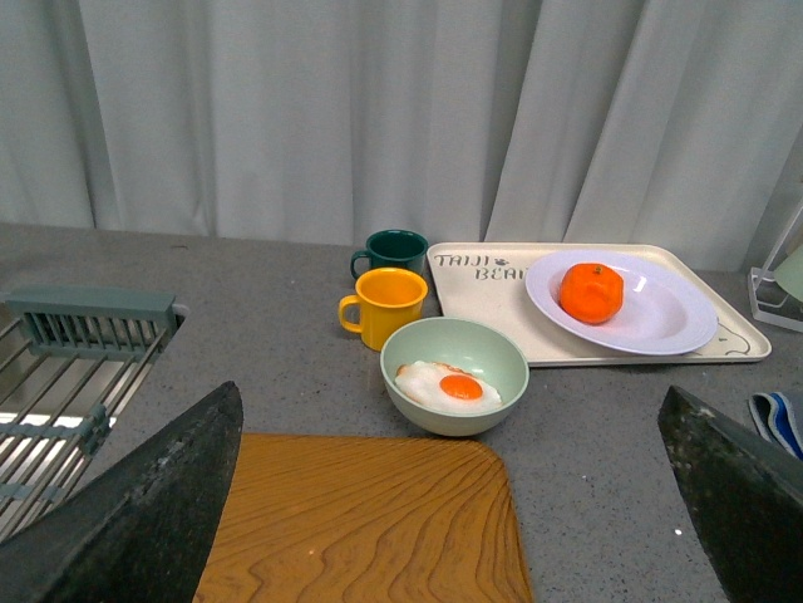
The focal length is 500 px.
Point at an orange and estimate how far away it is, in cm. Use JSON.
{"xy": [590, 293], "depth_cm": 58.3}
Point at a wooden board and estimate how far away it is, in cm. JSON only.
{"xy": [365, 520], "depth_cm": 36.8}
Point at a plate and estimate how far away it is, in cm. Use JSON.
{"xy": [665, 320], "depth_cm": 62.8}
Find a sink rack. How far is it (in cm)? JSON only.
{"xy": [75, 364], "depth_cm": 60.3}
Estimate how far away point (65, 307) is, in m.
0.592
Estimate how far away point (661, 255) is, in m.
0.758
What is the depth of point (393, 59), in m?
0.620
